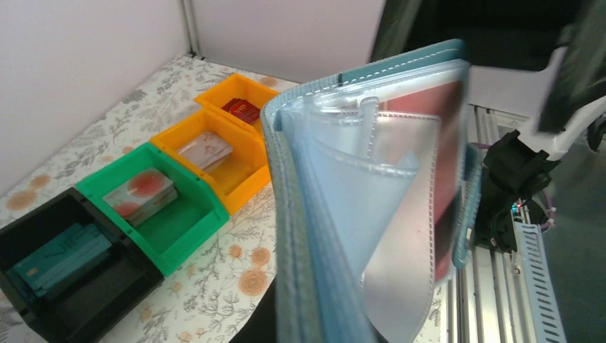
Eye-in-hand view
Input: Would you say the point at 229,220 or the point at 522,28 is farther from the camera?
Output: The point at 229,220.
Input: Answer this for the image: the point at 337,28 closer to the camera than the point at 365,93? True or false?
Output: False.
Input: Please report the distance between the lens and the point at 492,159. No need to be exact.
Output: 0.48 meters.
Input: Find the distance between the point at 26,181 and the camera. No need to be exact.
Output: 0.52 meters.
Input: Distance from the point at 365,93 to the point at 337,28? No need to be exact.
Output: 0.71 meters.
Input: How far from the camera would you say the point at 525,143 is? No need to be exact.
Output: 0.45 meters.
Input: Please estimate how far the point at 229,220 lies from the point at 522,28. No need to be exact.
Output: 0.45 meters.
